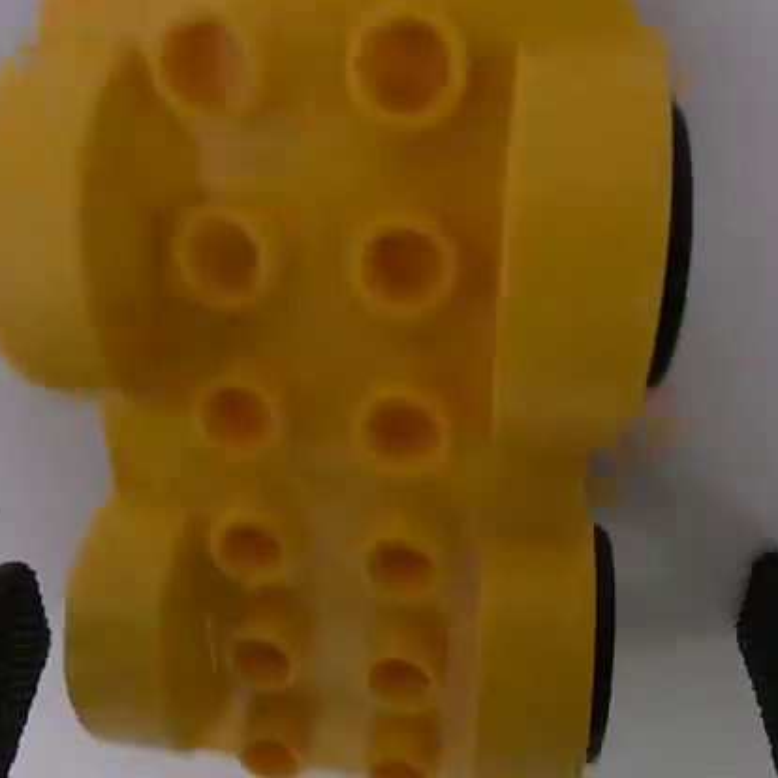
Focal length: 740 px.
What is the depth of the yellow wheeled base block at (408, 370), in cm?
6.5
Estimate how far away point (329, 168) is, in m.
0.062
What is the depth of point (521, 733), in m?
0.070
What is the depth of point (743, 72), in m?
0.073
